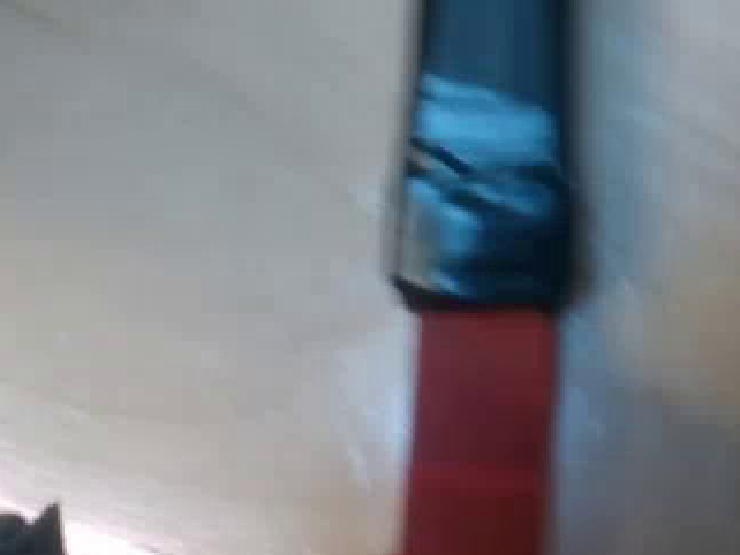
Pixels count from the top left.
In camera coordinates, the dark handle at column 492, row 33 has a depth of 18 cm.
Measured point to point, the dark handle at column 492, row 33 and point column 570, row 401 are 6 cm apart.
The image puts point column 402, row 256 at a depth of 19 cm.
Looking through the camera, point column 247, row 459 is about 22 cm away.
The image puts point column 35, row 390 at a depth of 22 cm.
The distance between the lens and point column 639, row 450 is 21 cm.
